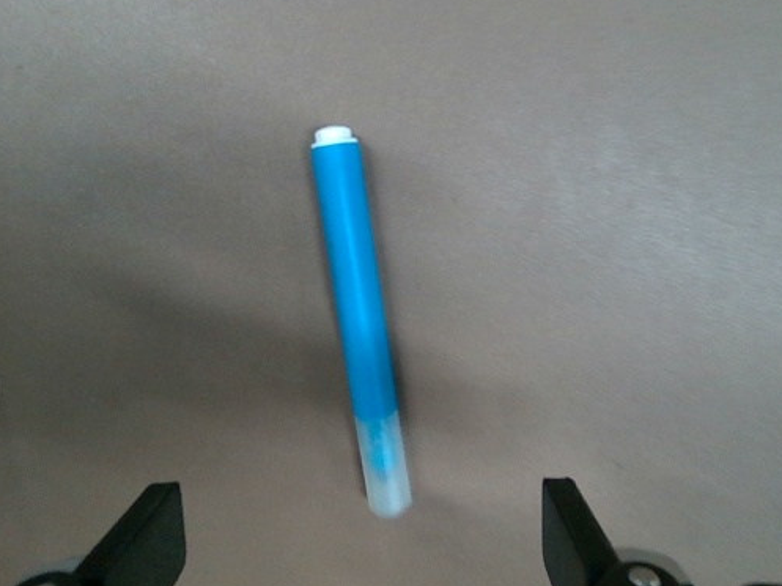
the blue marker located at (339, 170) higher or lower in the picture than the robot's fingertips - higher
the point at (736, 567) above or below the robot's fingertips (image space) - below
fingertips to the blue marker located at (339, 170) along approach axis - 3.0 cm
